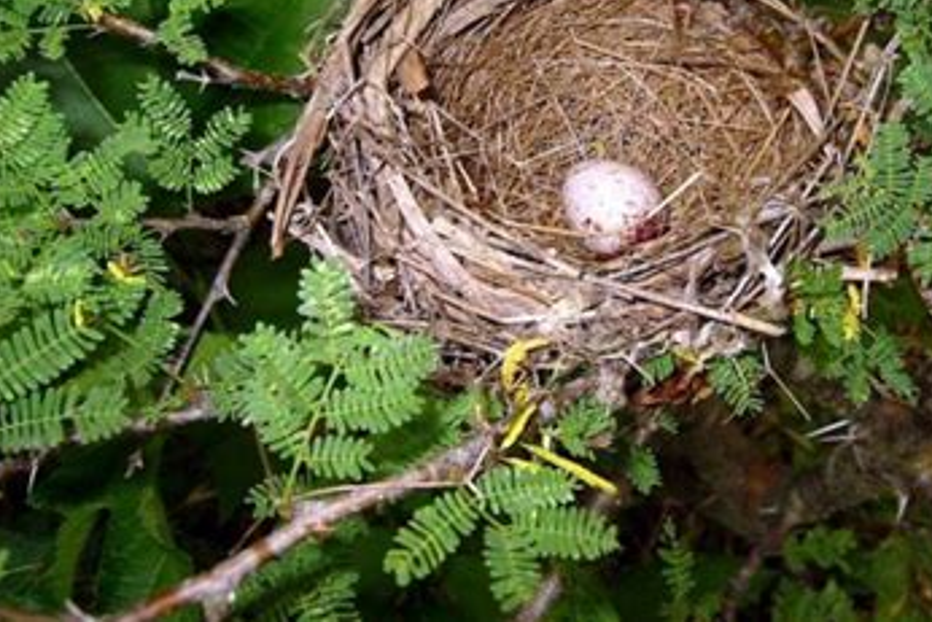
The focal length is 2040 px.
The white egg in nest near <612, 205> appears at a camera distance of 42 centimetres.
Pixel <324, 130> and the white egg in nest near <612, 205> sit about 7 centimetres from each other.
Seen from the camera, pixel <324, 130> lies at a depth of 37 centimetres.
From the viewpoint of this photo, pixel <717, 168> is 43 centimetres away.
